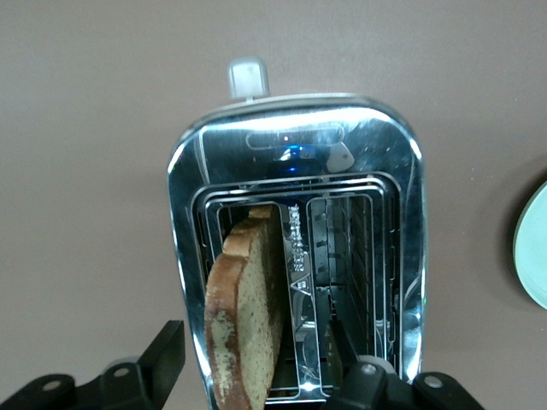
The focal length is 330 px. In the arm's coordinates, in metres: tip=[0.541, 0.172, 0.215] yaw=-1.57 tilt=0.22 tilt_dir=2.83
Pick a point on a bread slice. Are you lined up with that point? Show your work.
Bread slice: pixel (245, 296)
Going straight down, the gripper lands at: (262, 296)
Offset right in the image: about -0.007 m
Offset up in the image: about 0.012 m
Image right, in the arm's axes = (cos(yaw), sin(yaw)) = (cos(-1.57), sin(-1.57)) = (0.001, -1.000)
Image up, in the arm's axes = (-sin(yaw), cos(yaw)) = (1.000, 0.001)
Move = offset right * image right + offset up * image up = -0.007 * (0.001, -1.000) + 0.012 * (1.000, 0.001) = (0.012, 0.007) m
Target = tip + move = (0.541, 0.172) + (0.012, 0.007) = (0.553, 0.179) m
Distance to move = sqrt(0.012^2 + 0.007^2) = 0.014 m
Lined up (within 0.02 m)? 0.014 < 0.02, so yes
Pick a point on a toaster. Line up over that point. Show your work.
Toaster: pixel (335, 158)
Going straight down, the gripper lands at: (262, 296)
Offset right in the image: about 0.041 m
Offset up in the image: about 0.081 m
Image right, in the arm's axes = (cos(yaw), sin(yaw)) = (cos(-1.57), sin(-1.57)) = (0.001, -1.000)
Image up, in the arm's axes = (-sin(yaw), cos(yaw)) = (1.000, 0.001)
Move = offset right * image right + offset up * image up = 0.041 * (0.001, -1.000) + 0.081 * (1.000, 0.001) = (0.081, -0.041) m
Target = tip + move = (0.541, 0.172) + (0.081, -0.041) = (0.622, 0.131) m
Distance to move = sqrt(0.081^2 + (-0.041)^2) = 0.091 m
Lined up before moving (within 0.02 m)? 0.091 >= 0.02, so no
